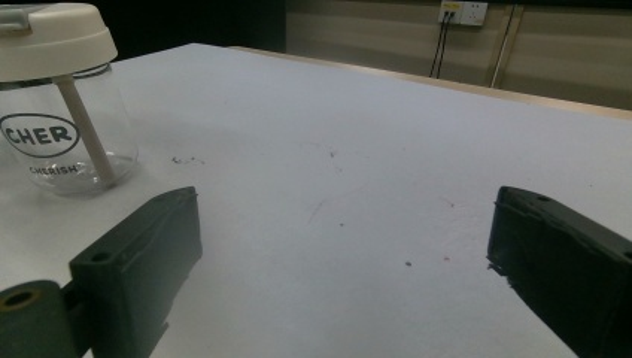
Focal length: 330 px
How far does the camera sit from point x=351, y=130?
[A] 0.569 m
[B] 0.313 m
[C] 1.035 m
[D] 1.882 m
B
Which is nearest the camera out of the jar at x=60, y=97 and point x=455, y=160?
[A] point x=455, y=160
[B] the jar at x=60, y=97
B
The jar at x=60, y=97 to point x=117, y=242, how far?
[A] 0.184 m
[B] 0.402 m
A
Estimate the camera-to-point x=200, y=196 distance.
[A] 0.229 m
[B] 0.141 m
A
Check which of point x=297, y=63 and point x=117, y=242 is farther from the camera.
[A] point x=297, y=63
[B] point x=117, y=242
A
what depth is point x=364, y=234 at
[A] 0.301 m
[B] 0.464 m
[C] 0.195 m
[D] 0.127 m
C
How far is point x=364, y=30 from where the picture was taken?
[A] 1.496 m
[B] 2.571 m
A
